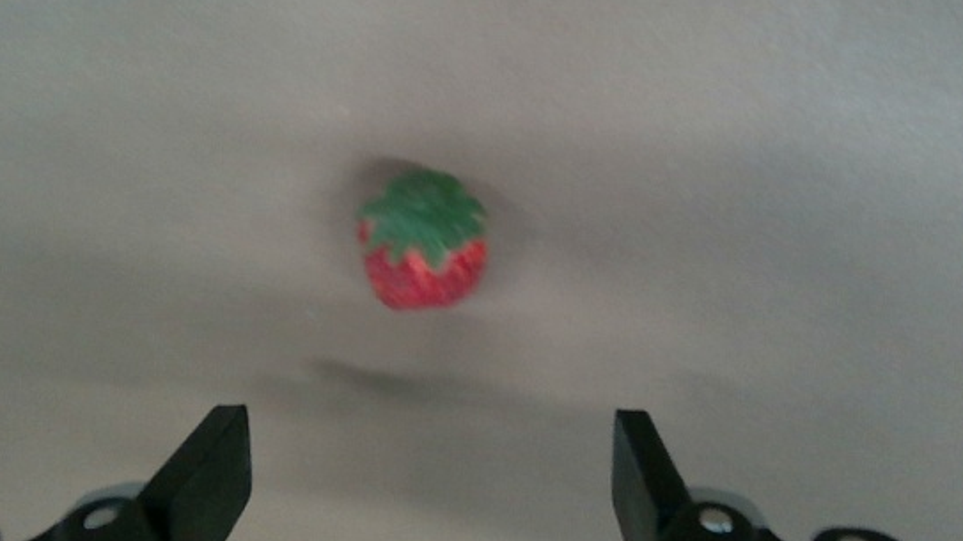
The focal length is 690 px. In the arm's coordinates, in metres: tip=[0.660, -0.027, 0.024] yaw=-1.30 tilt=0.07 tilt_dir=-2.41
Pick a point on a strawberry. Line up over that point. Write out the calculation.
Strawberry: pixel (421, 238)
Spot straight below the gripper: (440, 371)
Error right in the image ~ -0.003 m
Error up in the image ~ 0.045 m
Image right, in the arm's axes = (cos(yaw), sin(yaw)) = (cos(-1.30), sin(-1.30)) = (0.267, -0.964)
Image up, in the arm's axes = (-sin(yaw), cos(yaw)) = (0.964, 0.267)
Move = error right * image right + error up * image up = -0.003 * (0.267, -0.964) + 0.045 * (0.964, 0.267) = (0.043, 0.015) m
Goal = tip + move = (0.660, -0.027) + (0.043, 0.015) = (0.703, -0.012) m
Length of the move = sqrt(0.043**2 + 0.015**2) = 0.046 m
Lined up before the move (within 0.02 m)? 0.046 >= 0.02, so no
